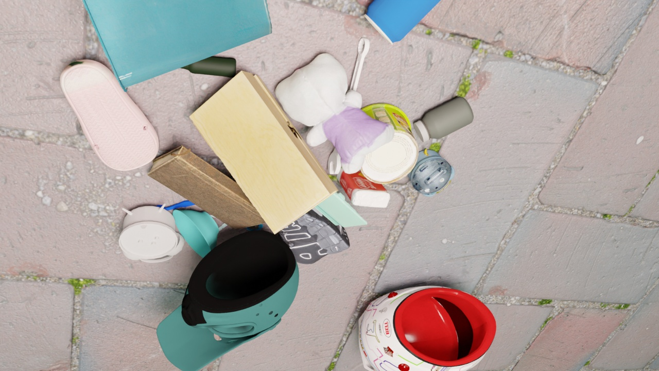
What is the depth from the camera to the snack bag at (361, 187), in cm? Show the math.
Opposite edges: (337, 176), (387, 205)
Physical size across the view ≈ 11.7 cm
Apparent size = √((387 - 337)² + (205 - 176)²) = 58 px
Focal length ≈ 470 px
Depth = focal length · physical size / apparent size = 470 · 11.7 / 58 = 94.8 cm
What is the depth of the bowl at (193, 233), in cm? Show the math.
Opposite edges: (175, 209), (210, 251)
Physical size across the view ≈ 10.9 cm
Apparent size = √((210 - 175)² + (251 - 209)²) = 55 px
Depth = focal length · physical size / apparent size = 470 · 10.9 / 55 = 93.1 cm
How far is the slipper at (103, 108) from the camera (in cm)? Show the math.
Opposite edges: (68, 64), (144, 166)
Physical size across the view ≈ 21.3 cm
Apparent size = √((144 - 68)² + (166 - 64)²) = 127 px
Depth = focal length · physical size / apparent size = 470 · 21.3 / 127 = 78.8 cm
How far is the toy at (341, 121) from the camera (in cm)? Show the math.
Opposite edges: (288, 76), (360, 169)
Physical size across the view ≈ 20.5 cm
Apparent size = √((360 - 288)² + (169 - 76)²) = 118 px
Depth = focal length · physical size / apparent size = 470 · 20.5 / 118 = 81.7 cm
